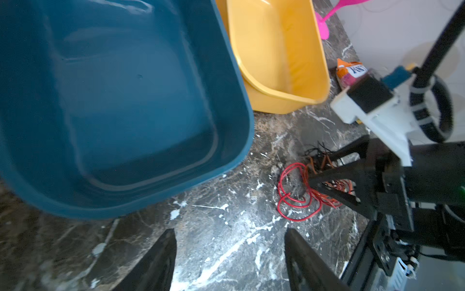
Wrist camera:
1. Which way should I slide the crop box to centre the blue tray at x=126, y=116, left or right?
Left.
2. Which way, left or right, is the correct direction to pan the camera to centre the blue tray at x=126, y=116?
Left.
